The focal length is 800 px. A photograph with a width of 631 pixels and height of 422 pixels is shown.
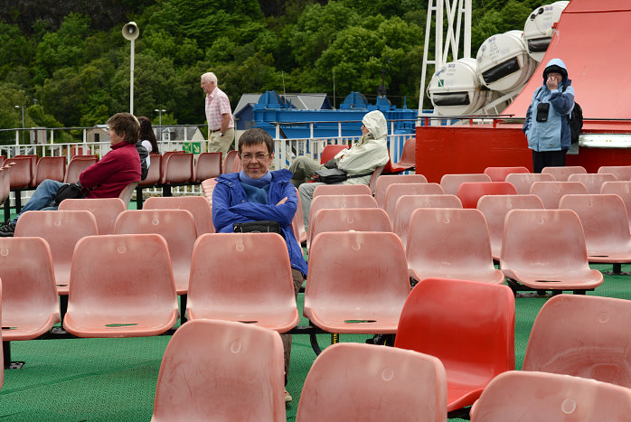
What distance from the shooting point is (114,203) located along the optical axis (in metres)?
5.55

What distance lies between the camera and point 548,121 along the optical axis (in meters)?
8.77

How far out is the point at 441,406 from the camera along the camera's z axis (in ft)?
6.93

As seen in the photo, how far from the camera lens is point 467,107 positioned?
16000 mm

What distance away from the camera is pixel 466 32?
17.3 metres

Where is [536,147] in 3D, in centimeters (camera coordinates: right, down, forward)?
(247, -71, 890)

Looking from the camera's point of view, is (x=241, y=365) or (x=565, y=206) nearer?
(x=241, y=365)

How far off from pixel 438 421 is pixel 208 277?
2086 mm

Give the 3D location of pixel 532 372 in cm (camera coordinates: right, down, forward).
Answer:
(56, 42, 205)

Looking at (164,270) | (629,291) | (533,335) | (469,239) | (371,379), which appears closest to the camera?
(371,379)

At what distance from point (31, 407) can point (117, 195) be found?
2754 mm

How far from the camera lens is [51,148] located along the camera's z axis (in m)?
12.4

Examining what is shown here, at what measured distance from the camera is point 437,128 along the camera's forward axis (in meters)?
10.8

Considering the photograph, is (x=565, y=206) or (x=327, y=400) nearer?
(x=327, y=400)

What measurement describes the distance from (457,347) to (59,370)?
2.37m

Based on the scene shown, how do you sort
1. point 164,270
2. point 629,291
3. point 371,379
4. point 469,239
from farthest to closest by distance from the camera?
point 629,291 → point 469,239 → point 164,270 → point 371,379

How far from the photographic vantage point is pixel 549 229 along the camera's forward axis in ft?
16.3

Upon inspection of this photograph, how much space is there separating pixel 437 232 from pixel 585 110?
7.29m

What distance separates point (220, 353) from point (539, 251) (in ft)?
9.91

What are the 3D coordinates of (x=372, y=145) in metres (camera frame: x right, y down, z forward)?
(0.58, -0.67, 8.05)

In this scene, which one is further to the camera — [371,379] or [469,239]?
[469,239]

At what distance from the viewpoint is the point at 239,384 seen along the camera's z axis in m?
2.45

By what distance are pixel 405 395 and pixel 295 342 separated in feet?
9.21
